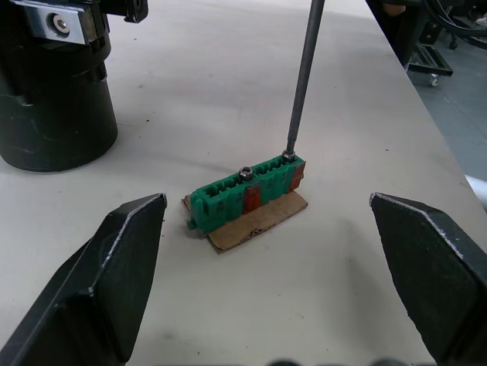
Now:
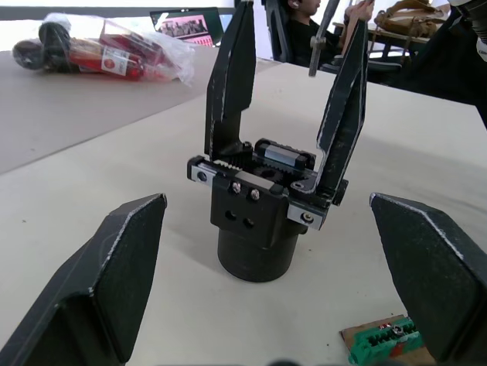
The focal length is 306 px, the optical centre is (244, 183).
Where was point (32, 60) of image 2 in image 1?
out of view
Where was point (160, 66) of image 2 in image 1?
out of view
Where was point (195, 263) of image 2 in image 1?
out of view
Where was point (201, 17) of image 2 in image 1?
out of view
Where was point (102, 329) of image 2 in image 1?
on the gripper
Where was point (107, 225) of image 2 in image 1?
on the gripper
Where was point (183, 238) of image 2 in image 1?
out of view
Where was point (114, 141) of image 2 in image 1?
out of view
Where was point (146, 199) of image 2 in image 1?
on the gripper
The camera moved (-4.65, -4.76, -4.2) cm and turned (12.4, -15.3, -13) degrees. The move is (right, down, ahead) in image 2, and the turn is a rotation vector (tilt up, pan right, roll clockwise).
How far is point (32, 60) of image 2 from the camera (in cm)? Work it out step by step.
Match in image 1: out of view, so can't triangulate
Depth by eye ≈ 42.0 cm
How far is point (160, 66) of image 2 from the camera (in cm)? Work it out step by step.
Match in image 1: out of view, so can't triangulate
Depth by eye ≈ 48.0 cm
